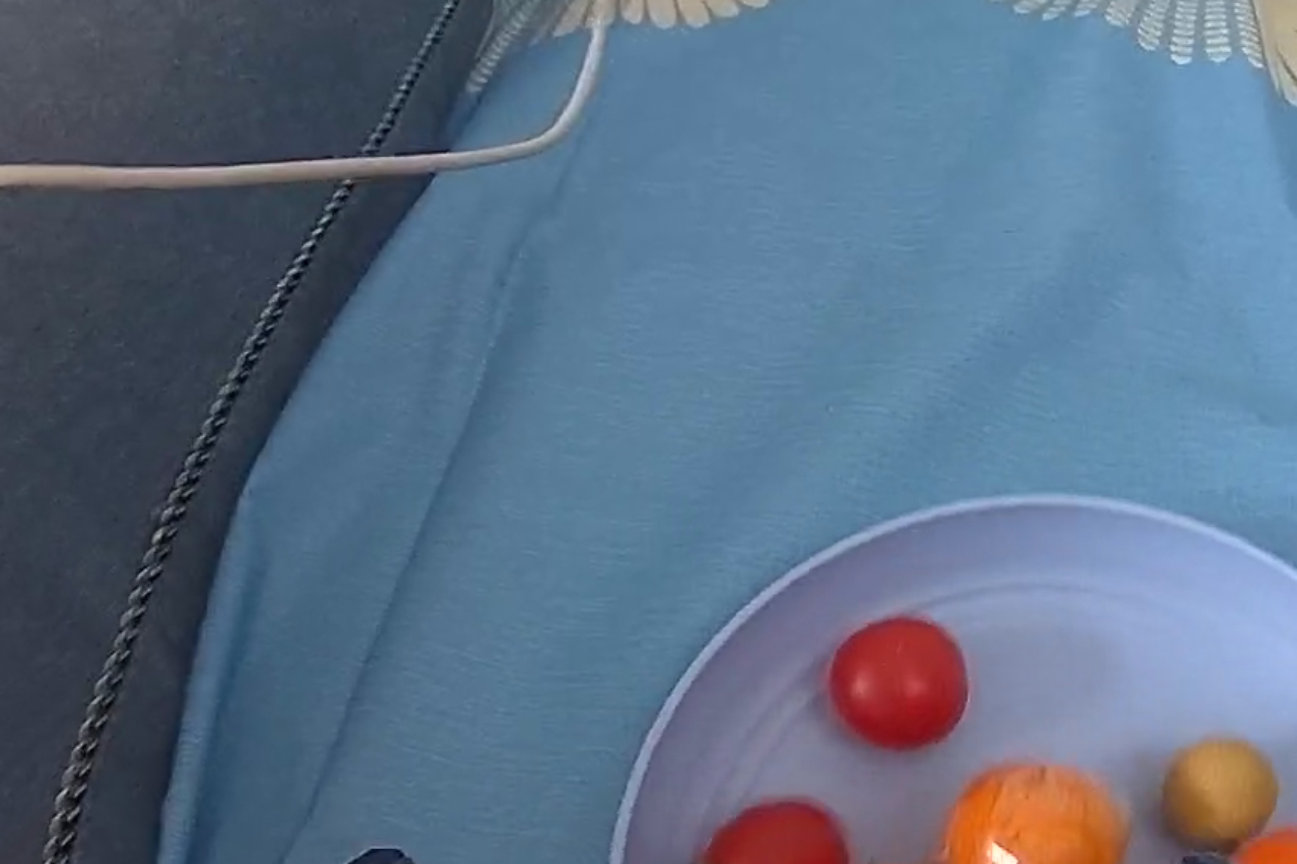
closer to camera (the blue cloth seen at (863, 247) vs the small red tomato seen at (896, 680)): small red tomato
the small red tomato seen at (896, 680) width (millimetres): 31
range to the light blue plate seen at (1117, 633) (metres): 0.27
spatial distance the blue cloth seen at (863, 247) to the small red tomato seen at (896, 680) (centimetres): 16
